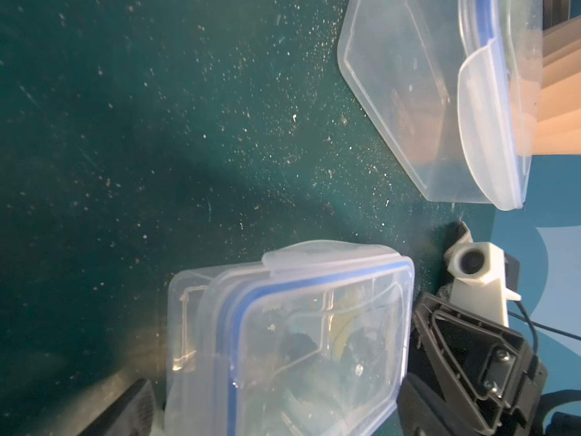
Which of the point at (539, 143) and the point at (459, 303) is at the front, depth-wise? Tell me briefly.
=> The point at (459, 303) is in front.
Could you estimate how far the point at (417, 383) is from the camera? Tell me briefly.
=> Roughly 8.6 cm.
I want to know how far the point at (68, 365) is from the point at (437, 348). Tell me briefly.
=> About 23.1 cm.
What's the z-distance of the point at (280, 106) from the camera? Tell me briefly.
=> 15.2 cm, roughly.
